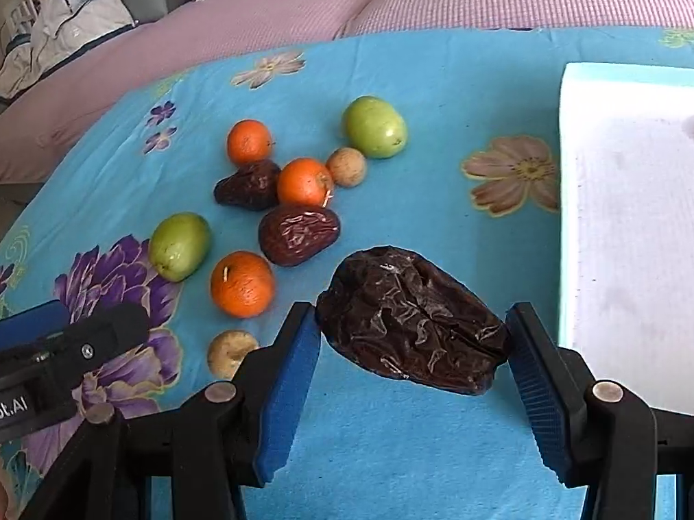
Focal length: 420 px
Camera's view: is rightward or leftward the way to push the wrinkled dark-brown date-like fruit at pixel (393, 312) so it ends up touching the wrinkled dark brown date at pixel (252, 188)?
[A] rightward [B] leftward
[B]
If this photo were flipped upside down, would the wrinkled dark brown date appear below the wrinkled dark-brown date-like fruit at pixel (393, 312)?
[A] no [B] yes
[B]
If a laser pointer held at the wrinkled dark-brown date-like fruit at pixel (393, 312) put its dot on the wrinkled dark brown date, in which direction across the image was it shining, left or right?
[A] right [B] left
[B]
